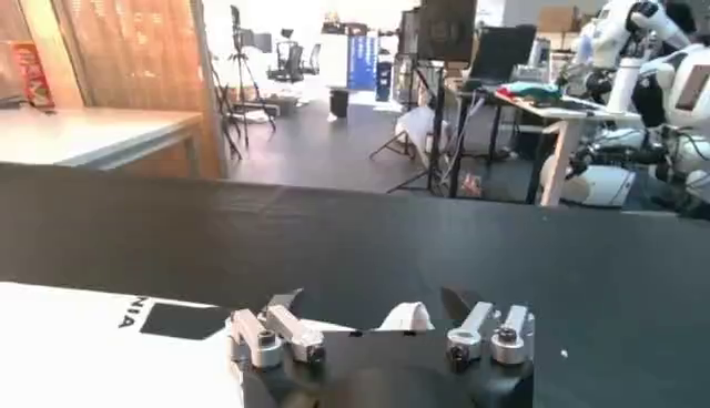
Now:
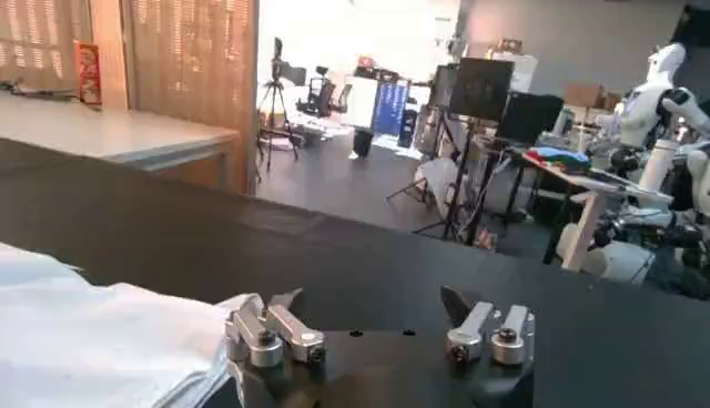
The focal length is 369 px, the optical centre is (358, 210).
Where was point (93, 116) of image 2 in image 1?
[47, 120]
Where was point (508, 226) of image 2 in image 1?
[492, 167]
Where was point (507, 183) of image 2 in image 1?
[487, 123]
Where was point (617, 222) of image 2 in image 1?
[592, 147]
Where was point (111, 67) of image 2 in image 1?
[56, 64]
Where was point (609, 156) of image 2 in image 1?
[584, 81]
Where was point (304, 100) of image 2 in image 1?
[274, 67]
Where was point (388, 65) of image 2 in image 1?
[354, 18]
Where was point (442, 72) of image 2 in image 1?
[406, 18]
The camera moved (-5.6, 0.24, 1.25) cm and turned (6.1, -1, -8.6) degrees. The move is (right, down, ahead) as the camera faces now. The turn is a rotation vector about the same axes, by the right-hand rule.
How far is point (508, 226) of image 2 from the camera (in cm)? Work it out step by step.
Match in image 1: (492, 167)
Lens distortion: small
With the camera's turn undone = (492, 167) rotated by (-6.1, 1, 8.6) degrees = (501, 227)
Parallax in x = 501 - 508 = -7 px, too small to triangulate
Depth ≈ 331.5 cm
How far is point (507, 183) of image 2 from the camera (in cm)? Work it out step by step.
Match in image 1: (487, 123)
Lens distortion: small
With the camera's turn undone = (487, 123) rotated by (-6.1, 1, 8.6) degrees = (501, 183)
Parallax in x = 501 - 507 = -6 px, too small to triangulate
Depth ≈ 387.1 cm
